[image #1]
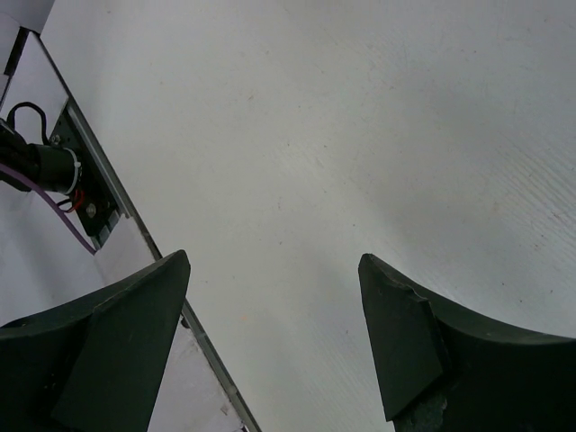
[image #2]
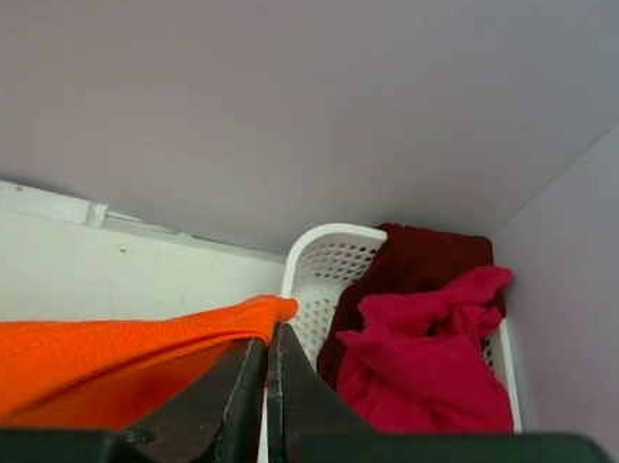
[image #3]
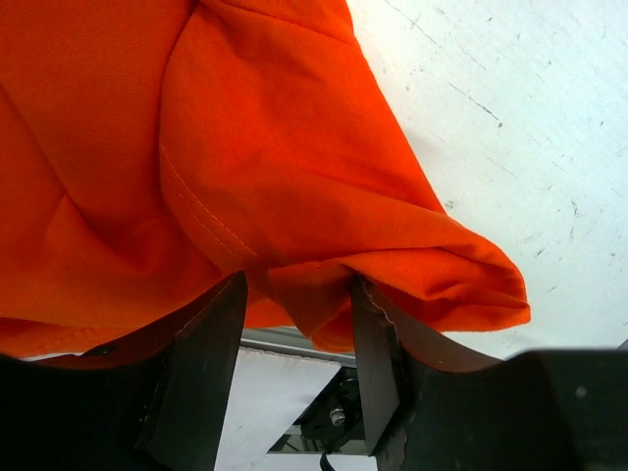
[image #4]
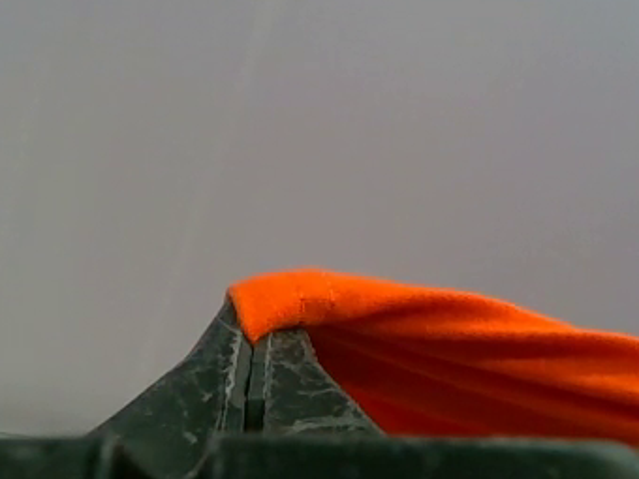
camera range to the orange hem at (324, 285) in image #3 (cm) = 14.3
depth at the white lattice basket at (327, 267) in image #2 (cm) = 59.9
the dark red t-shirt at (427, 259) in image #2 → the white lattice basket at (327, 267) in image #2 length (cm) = 10.4
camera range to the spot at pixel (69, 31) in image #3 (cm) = 11.4
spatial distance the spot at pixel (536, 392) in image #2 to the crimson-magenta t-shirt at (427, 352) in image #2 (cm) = 12.3
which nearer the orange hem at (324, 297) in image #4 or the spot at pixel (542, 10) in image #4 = orange hem at (324, 297) in image #4
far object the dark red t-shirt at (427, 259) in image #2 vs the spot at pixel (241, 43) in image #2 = dark red t-shirt at (427, 259) in image #2
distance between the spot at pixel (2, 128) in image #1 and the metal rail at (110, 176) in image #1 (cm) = 12.2
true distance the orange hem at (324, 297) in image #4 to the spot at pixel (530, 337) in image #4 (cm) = 3.7
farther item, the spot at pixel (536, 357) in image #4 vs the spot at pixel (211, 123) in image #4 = spot at pixel (211, 123) in image #4
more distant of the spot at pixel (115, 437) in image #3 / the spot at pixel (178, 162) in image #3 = spot at pixel (178, 162) in image #3
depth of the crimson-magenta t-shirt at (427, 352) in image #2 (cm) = 48.0
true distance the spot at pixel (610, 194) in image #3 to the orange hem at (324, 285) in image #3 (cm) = 23.3
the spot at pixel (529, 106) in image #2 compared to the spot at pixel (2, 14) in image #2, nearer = spot at pixel (2, 14) in image #2
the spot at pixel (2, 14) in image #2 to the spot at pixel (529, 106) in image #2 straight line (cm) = 42.5
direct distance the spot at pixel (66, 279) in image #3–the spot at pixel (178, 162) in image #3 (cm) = 5.8
